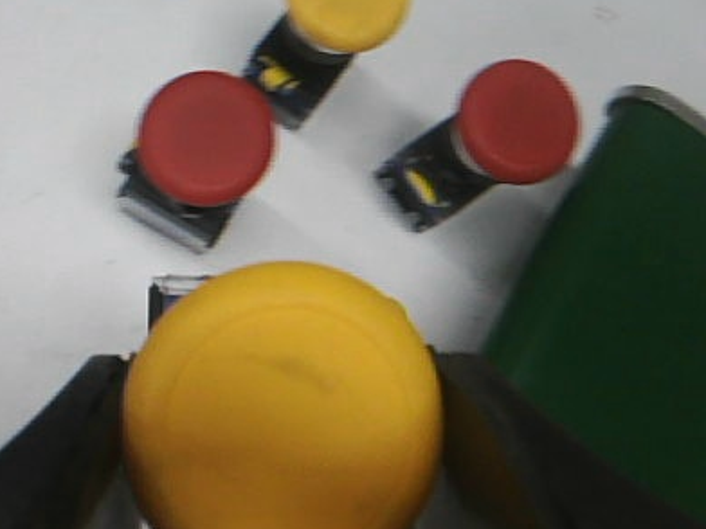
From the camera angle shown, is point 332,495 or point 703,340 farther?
point 703,340

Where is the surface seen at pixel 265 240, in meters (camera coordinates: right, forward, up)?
(-0.031, 0.315, 0.009)

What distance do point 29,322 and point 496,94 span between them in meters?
0.17

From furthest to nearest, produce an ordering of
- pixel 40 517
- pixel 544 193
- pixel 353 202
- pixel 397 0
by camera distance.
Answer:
pixel 544 193
pixel 353 202
pixel 397 0
pixel 40 517

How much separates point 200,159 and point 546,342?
4.36 inches

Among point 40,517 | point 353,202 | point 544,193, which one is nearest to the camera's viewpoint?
point 40,517

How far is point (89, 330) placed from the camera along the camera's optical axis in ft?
0.96

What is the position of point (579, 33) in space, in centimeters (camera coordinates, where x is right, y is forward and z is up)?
(9.1, 36.3, 9.4)

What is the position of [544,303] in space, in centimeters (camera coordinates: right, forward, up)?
(5.5, 26.3, -1.1)

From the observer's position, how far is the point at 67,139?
300 millimetres

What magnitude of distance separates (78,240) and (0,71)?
0.07 meters

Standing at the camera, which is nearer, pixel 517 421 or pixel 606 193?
pixel 517 421

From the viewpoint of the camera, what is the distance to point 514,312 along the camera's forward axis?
0.870 feet

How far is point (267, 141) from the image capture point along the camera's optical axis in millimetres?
241

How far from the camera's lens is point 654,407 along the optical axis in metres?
0.27

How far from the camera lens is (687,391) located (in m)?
0.27

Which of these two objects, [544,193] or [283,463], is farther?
[544,193]

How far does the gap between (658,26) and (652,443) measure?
18.9 cm

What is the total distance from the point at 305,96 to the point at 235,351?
20.3cm

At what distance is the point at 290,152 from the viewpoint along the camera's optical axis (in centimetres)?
32.2

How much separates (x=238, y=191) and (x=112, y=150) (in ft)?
0.29

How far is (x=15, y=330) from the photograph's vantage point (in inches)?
11.24

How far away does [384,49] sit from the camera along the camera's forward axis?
0.34 m
